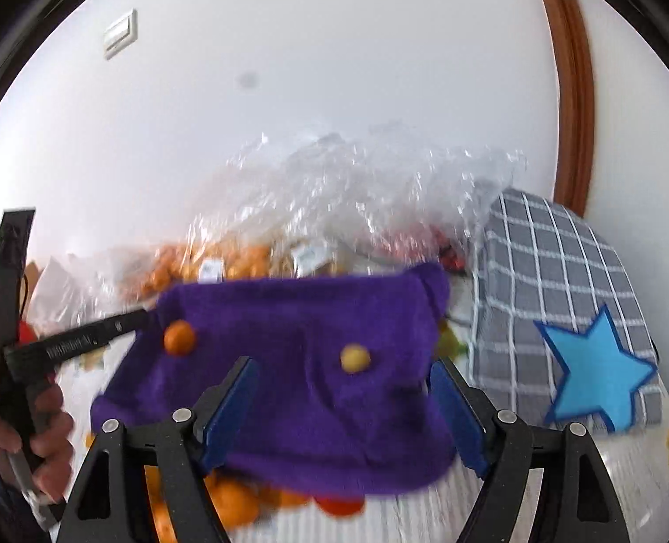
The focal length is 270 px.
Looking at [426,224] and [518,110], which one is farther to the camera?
[518,110]

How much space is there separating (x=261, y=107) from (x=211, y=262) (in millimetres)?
255

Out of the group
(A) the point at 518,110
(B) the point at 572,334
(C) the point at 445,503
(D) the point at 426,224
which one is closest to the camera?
(C) the point at 445,503

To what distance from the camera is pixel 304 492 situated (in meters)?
0.145

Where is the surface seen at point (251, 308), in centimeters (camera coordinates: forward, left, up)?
(32.2, 10.3, -4.5)

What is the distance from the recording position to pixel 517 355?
19.2cm

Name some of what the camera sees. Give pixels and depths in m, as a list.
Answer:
- small yellow fruit (355, 358): 0.224 m

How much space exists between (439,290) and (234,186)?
33.0cm

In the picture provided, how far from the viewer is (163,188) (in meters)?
0.425

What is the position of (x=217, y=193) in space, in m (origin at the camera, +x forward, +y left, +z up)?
(0.392, 0.187, 0.127)

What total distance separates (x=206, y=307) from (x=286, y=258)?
0.128 metres

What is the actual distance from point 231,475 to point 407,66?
1.747 feet

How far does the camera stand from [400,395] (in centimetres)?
18.9

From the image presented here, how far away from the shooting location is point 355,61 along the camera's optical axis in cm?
32.0

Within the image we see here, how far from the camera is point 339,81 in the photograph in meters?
0.340

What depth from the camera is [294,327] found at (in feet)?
0.945

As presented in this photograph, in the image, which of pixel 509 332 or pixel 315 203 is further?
pixel 315 203

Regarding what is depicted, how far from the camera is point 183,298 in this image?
0.334m
